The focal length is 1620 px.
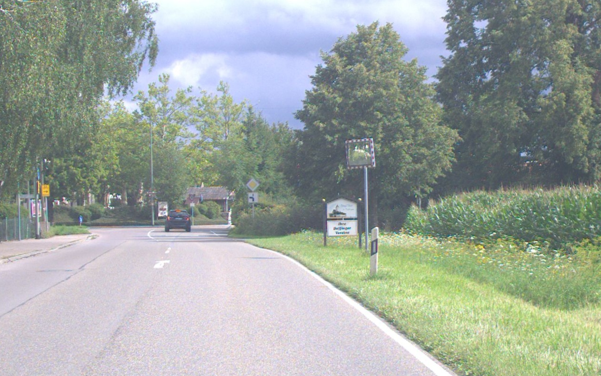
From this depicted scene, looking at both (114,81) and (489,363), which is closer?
(489,363)

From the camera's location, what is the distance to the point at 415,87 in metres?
79.2

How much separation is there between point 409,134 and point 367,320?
57.3 meters

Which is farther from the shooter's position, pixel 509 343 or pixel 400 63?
pixel 400 63

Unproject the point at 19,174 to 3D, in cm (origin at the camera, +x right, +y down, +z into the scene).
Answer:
(-1048, -51, 6047)

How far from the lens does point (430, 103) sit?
257 feet

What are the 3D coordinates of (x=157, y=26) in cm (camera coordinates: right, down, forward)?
(-548, -614, 6225)

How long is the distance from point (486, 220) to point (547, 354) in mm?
37590

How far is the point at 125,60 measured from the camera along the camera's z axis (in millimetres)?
58564

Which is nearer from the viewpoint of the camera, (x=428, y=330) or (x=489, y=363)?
(x=489, y=363)

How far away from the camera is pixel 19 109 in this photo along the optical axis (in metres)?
45.7

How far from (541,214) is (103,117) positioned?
62.6 ft

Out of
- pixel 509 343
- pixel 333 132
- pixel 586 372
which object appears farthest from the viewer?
pixel 333 132

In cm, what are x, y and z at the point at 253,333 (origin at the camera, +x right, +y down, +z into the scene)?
(-51, 158, 1773)

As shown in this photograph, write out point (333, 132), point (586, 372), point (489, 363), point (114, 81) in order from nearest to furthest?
point (586, 372) < point (489, 363) < point (114, 81) < point (333, 132)

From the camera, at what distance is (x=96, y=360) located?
14895mm

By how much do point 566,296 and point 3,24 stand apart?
2274cm

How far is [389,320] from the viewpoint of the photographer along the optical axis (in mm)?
19855

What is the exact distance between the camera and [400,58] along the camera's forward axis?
7822cm

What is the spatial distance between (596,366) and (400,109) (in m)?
63.8

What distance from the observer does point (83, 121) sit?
172 feet

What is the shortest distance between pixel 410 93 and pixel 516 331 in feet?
197

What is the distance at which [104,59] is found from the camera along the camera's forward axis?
171 feet
